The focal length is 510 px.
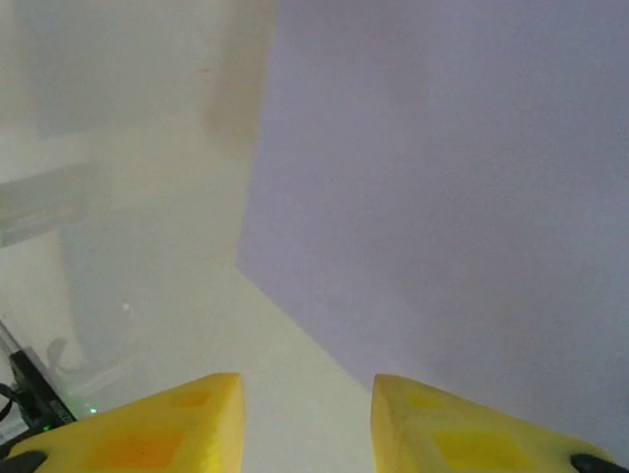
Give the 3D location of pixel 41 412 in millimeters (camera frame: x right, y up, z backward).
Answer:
(-216, -139, -402)

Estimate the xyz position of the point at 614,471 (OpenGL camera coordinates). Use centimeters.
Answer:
(3.6, -2.8, -6.2)

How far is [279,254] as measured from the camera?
0.136m

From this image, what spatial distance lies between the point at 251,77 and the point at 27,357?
0.409 metres

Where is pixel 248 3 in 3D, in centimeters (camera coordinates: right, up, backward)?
(-1.5, 5.2, -11.1)

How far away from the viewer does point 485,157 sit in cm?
8.7

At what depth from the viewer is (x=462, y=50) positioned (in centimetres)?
8.2

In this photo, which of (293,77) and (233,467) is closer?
(233,467)

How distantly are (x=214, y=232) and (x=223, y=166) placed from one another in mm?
24

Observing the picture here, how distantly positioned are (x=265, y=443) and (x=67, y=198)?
0.142 metres

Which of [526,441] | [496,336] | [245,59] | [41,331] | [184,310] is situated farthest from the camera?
[41,331]

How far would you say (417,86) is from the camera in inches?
3.55

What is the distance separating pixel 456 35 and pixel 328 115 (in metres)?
0.033

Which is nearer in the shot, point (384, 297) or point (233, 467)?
point (233, 467)

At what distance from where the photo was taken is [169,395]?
8.1 cm

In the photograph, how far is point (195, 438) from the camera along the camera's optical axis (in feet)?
0.224

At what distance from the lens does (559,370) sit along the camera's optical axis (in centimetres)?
9.1

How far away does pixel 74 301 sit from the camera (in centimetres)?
27.8

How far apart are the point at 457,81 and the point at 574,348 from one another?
0.162 feet

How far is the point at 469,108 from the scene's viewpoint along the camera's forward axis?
8.5cm

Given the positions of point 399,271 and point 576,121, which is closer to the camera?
point 576,121

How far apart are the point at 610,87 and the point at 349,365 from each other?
87 millimetres

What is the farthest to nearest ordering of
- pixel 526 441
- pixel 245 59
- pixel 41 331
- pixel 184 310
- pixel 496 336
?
pixel 41 331, pixel 184 310, pixel 245 59, pixel 496 336, pixel 526 441
